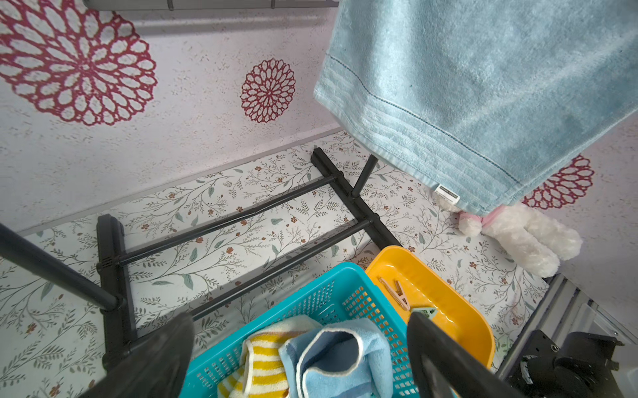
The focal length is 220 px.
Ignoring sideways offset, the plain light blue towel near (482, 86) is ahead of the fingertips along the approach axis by 22.6 centimeters.
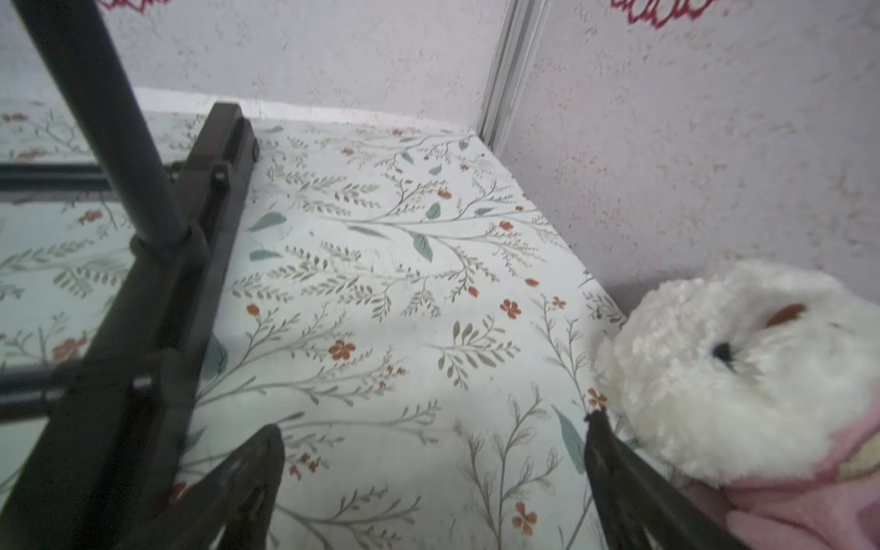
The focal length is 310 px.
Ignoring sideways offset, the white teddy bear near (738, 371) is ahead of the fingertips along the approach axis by 4.7 centimeters.
